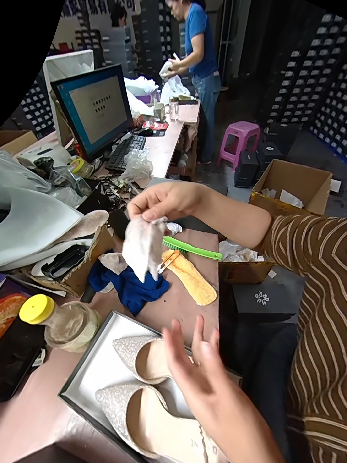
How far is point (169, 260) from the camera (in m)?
0.49
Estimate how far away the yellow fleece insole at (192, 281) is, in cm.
47.3
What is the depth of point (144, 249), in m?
0.21
